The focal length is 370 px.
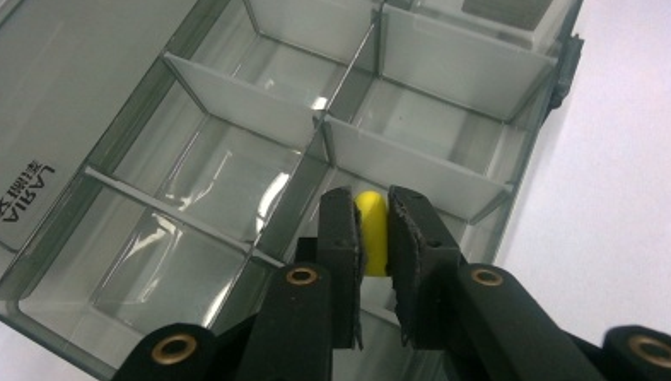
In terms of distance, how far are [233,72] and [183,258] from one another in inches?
3.49

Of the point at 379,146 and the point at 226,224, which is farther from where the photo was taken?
the point at 226,224

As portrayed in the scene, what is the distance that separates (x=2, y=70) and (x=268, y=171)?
145 mm

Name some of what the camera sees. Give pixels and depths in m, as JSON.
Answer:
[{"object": "organiser box", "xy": [233, 169], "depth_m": 0.162}]

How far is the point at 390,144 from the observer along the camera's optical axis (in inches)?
4.62

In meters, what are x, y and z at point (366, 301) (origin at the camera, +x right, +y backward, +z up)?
(0.012, -0.142, -0.043)

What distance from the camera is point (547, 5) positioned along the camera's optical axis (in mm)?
153

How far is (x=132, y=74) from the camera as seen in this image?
17.5 cm

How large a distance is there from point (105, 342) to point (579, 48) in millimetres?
210

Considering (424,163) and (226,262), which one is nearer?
(424,163)

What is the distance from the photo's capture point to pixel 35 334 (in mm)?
108

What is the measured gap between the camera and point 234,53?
0.18 m

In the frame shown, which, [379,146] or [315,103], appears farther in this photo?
[315,103]

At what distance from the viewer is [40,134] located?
0.17m

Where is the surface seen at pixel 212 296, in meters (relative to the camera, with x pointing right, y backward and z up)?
(-0.048, -0.146, -0.042)

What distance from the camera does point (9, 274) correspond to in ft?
0.37

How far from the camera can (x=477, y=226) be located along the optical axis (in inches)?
5.84
